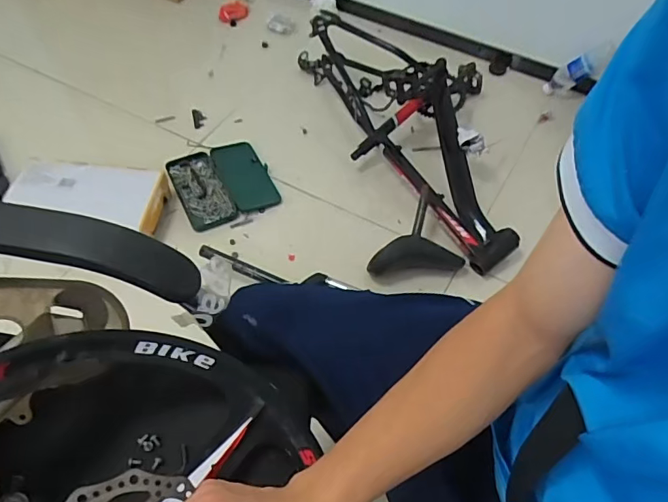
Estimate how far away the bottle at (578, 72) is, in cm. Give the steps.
Endpoints: (542, 89), (613, 53)
Actual size ≈ 23.3 cm
Apparent size = √((613 − 542)² + (89 − 53)²) = 80 px
Focal length ≈ 490 px
Distance from the camera = focal length × actual size ÷ apparent size = 490 × 23.3 ÷ 80 = 142.7 cm
